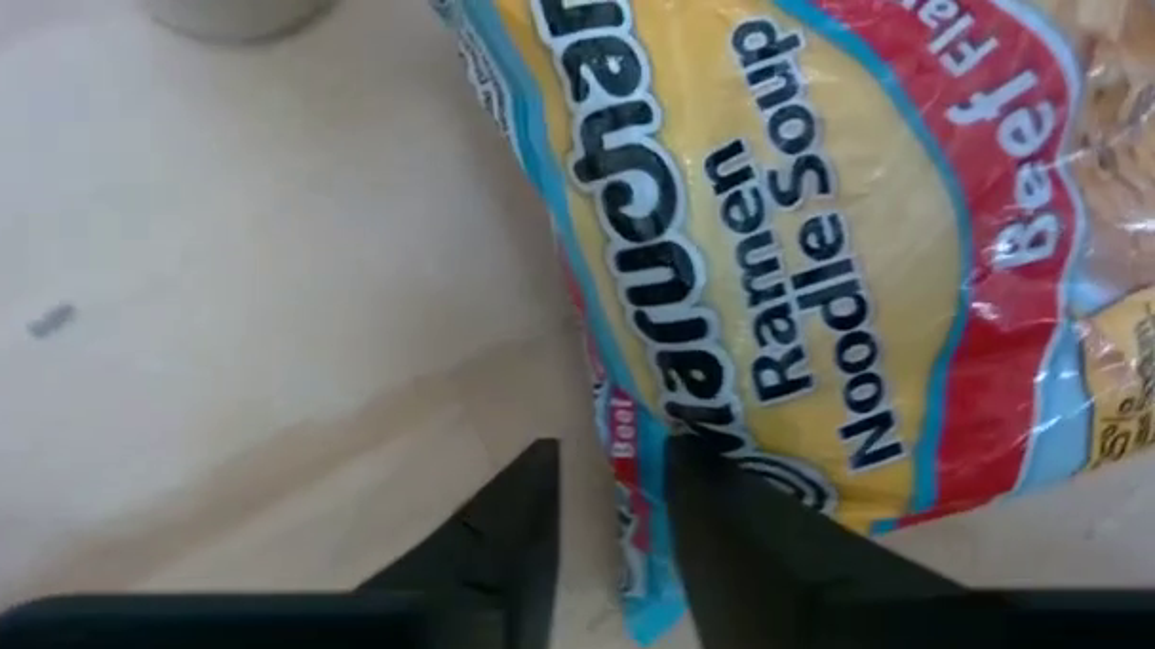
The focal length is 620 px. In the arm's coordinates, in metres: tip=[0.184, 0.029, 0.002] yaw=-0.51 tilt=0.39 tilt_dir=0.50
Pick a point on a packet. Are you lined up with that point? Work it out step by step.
Packet: pixel (832, 227)
Going straight down, the gripper lands at: (608, 456)
Offset right in the image ≈ 0.022 m
Offset up in the image ≈ 0.036 m
Image right, in the arm's axes = (cos(yaw), sin(yaw)) = (cos(-0.51), sin(-0.51)) = (0.873, -0.488)
Image up, in the arm's axes = (-sin(yaw), cos(yaw)) = (0.488, 0.873)
Move = offset right * image right + offset up * image up = 0.022 * (0.873, -0.488) + 0.036 * (0.488, 0.873) = (0.037, 0.021) m
New position = tip + move = (0.184, 0.029) + (0.037, 0.021) = (0.221, 0.050) m
Length of the move = sqrt(0.037^2 + 0.021^2) = 0.043 m
Lined up (within 0.02 m)? 0.043 >= 0.02, so no
